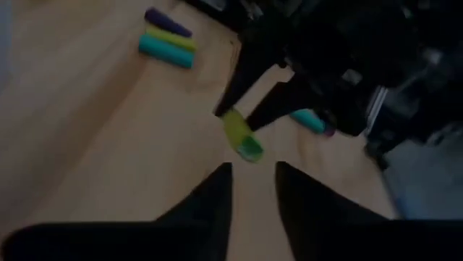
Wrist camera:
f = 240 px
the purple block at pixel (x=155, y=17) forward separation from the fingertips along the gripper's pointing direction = 31.4 cm.
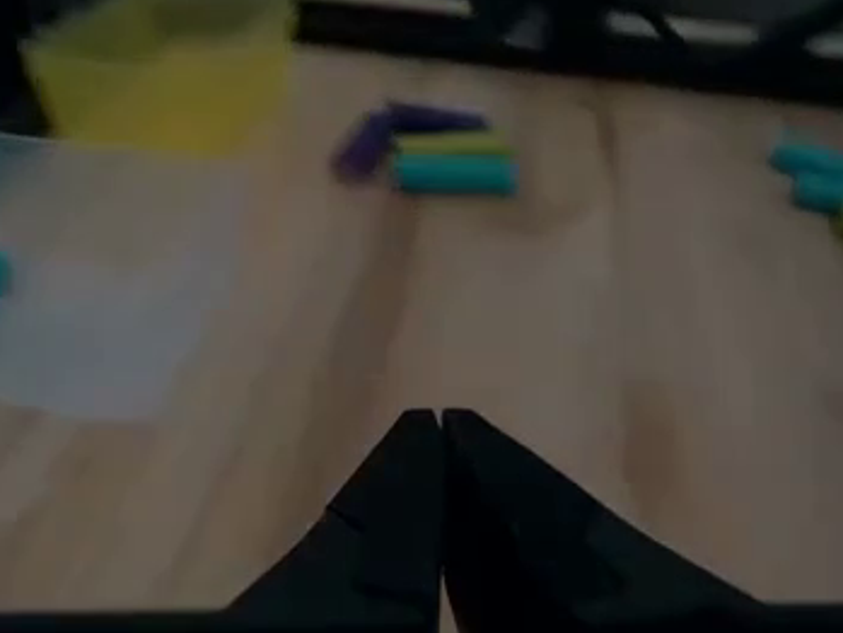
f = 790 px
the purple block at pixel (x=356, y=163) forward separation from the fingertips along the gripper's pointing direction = 42.1 cm.
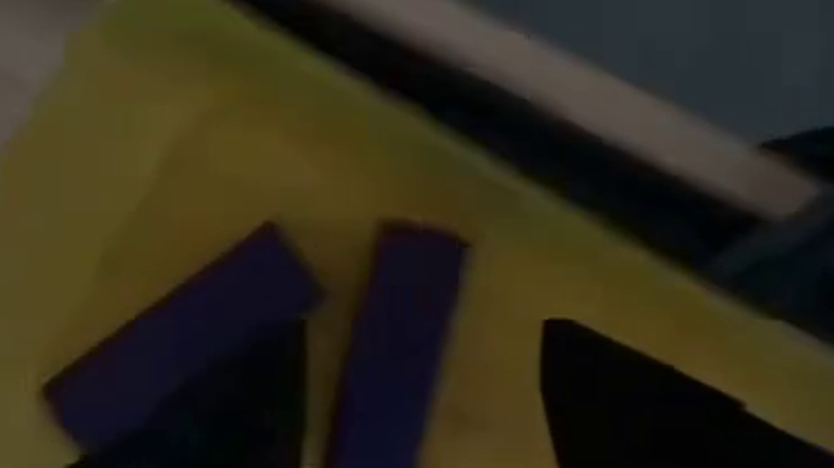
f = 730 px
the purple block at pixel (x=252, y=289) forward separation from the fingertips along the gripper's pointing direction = 7.4 cm.
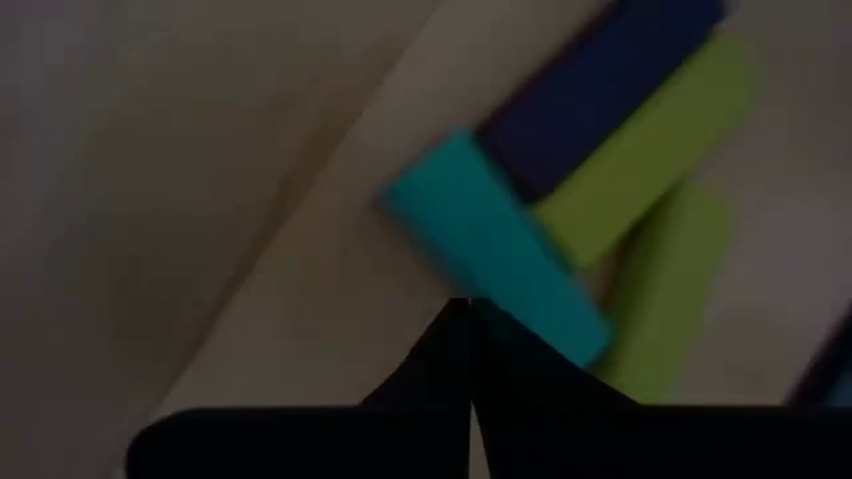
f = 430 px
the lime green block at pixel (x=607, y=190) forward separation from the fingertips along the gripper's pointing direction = 2.5 cm.
